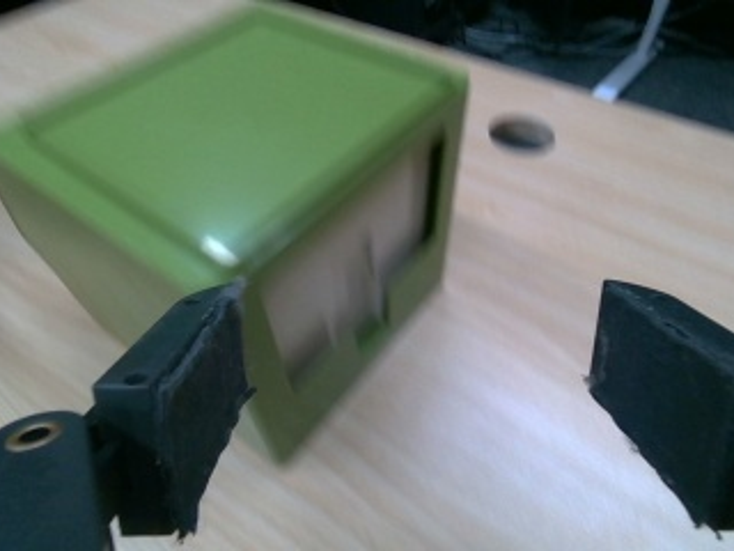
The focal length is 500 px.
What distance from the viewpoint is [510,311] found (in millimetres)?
276

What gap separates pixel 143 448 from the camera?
0.063 meters

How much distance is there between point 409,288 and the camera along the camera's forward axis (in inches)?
9.96

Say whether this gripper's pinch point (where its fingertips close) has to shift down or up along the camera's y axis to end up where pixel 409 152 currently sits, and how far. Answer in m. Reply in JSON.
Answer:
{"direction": "up", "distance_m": 0.054}

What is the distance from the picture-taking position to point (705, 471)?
6.6 cm

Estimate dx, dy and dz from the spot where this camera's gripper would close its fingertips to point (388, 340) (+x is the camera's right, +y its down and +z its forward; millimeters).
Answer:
(1, 28, 149)

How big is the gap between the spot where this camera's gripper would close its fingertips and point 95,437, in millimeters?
68

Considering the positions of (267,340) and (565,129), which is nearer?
(267,340)

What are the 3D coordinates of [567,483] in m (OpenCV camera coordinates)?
(0.088, 0.091, 0.216)

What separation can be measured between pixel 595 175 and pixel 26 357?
372mm

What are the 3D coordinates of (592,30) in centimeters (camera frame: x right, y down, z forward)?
(78.8, -85.2, 171.2)

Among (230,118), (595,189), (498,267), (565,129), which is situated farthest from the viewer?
(565,129)

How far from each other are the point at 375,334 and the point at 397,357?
0.025m

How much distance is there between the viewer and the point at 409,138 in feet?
0.620

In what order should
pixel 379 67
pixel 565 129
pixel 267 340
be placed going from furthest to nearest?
pixel 565 129 → pixel 379 67 → pixel 267 340

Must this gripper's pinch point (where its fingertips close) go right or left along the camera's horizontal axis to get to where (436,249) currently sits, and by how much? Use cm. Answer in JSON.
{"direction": "right", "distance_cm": 2.6}

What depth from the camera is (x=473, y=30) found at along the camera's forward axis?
1.715m

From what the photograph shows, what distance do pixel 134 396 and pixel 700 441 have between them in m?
0.074

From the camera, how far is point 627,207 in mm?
327

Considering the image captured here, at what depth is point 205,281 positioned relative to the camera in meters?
0.144

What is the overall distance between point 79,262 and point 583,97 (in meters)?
0.396

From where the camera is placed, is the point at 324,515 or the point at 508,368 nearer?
the point at 324,515

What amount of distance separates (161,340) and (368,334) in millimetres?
167

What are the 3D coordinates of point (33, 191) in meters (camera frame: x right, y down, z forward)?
(-0.120, -0.030, 0.180)

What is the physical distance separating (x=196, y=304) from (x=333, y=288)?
0.109 m

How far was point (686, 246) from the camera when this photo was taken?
30.3cm
